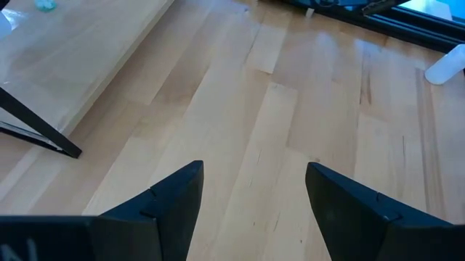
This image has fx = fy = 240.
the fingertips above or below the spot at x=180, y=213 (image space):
above
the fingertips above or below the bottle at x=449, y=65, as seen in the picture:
below
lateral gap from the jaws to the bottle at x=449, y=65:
right 13 inches
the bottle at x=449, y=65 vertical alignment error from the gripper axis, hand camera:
up 1 inch
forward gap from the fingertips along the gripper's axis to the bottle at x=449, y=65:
11 inches
